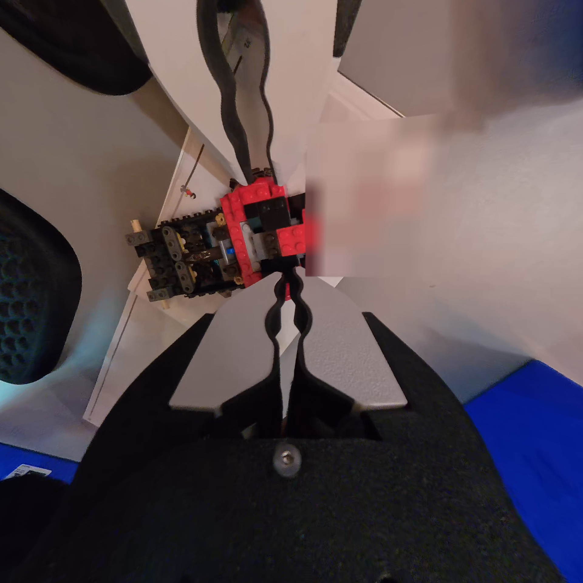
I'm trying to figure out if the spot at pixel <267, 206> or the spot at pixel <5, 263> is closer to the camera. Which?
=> Out of the spot at pixel <267, 206> and the spot at pixel <5, 263>, closest to the camera is the spot at pixel <267, 206>.
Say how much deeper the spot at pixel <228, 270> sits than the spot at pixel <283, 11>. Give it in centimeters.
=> In this image, the spot at pixel <228, 270> is behind the spot at pixel <283, 11> by roughly 8.6 cm.
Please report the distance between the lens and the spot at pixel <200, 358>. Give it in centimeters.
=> The picture puts the spot at pixel <200, 358> at a depth of 7.7 cm.
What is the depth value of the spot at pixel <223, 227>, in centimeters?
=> The range from the camera to the spot at pixel <223, 227> is 15.4 cm.
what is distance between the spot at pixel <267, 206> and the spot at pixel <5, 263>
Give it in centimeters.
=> The segment joining the spot at pixel <267, 206> and the spot at pixel <5, 263> has a length of 21.0 cm.
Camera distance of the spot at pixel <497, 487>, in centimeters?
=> Looking through the camera, the spot at pixel <497, 487> is about 4.9 cm away.
